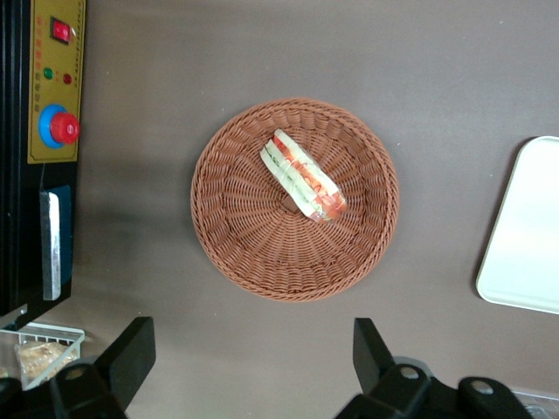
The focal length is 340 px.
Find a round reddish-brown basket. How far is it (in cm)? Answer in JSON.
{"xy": [228, 236], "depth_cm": 54.1}
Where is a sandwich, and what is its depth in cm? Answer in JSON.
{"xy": [301, 179], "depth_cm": 42.7}
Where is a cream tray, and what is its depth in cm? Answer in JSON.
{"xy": [528, 227], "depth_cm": 52.1}
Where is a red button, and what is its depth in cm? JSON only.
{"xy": [55, 127], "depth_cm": 44.9}
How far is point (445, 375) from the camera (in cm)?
59.0
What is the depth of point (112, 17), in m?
0.494
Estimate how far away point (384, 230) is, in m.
0.483
